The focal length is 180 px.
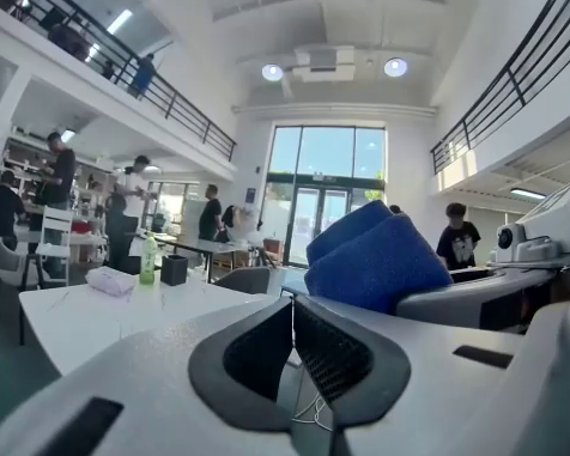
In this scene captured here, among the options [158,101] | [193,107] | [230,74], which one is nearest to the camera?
[158,101]

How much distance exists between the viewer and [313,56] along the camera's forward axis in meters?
3.170

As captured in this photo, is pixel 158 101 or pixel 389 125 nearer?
pixel 158 101

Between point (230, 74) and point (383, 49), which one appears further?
point (230, 74)

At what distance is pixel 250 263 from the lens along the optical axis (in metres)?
3.947

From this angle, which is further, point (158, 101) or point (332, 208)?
point (332, 208)

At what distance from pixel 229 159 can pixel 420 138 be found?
585.5 cm

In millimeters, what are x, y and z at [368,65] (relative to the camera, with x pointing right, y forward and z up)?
(2246, 3455, 4316)

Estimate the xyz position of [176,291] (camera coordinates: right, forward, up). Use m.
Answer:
(-0.443, 0.677, -0.269)

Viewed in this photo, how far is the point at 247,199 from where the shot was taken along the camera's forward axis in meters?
5.199

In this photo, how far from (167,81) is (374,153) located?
5.554 metres

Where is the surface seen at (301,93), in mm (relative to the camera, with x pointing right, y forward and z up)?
(493, 4704, 4139)

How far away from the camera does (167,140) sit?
3.038 metres

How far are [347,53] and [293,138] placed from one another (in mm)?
2873

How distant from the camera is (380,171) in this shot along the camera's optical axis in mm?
4583

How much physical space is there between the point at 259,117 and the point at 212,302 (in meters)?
6.160

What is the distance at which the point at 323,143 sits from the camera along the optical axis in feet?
16.569

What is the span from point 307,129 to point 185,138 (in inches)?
143.47

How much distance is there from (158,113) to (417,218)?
6.520 m

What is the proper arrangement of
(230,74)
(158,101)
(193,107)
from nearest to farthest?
1. (158,101)
2. (193,107)
3. (230,74)

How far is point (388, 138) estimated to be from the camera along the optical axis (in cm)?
434.7

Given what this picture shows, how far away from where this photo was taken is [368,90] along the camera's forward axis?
163.69 inches

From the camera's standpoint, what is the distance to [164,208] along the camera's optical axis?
6.305 m
